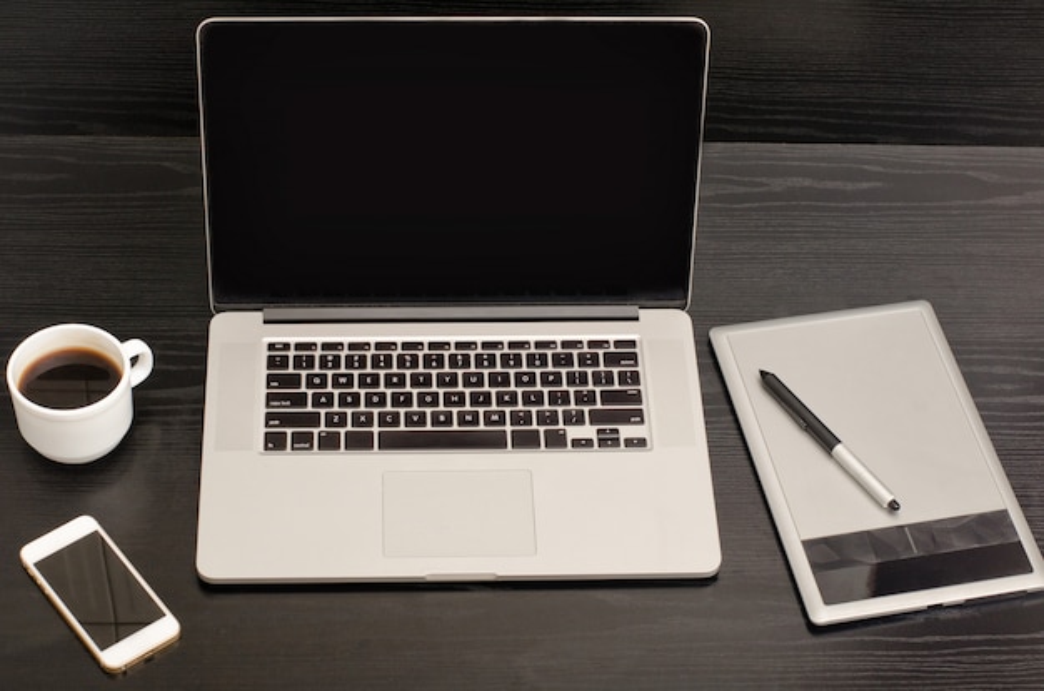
Quick one: the laptop keyboard or the stylus pen, which is bigger? Answer: Looks like the laptop keyboard.
teleop here, will the stylus pen fit between the pads at 2.8 centimetres open? (yes/no) Answer: Yes.
longest dimension the spacebar key at <444, 439>
Answer in centimeters. Answer: It's 9 centimetres long.
The laptop width in centimeters? Answer: That'd be about 34 centimetres.
